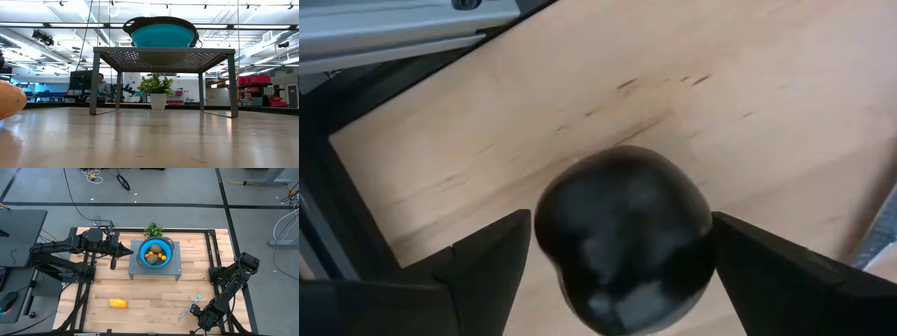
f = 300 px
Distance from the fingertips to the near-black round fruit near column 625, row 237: 2.9 centimetres.
